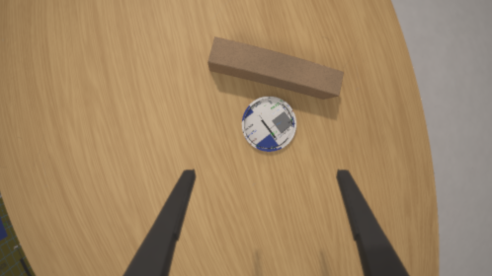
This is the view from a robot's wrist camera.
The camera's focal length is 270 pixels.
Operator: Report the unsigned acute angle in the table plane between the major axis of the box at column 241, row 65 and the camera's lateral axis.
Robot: 13°
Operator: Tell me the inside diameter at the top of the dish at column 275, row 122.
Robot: 0.051m
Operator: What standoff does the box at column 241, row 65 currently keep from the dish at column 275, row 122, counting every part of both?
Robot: 0.012m
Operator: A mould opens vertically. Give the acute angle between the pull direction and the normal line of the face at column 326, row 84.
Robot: 0°
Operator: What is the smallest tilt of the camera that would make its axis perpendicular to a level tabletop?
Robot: 6°
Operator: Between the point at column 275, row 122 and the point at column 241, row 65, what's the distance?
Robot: 0.073m
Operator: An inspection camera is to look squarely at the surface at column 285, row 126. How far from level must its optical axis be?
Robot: 89°
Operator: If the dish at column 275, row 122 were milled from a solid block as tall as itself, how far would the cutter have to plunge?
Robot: 0.007m
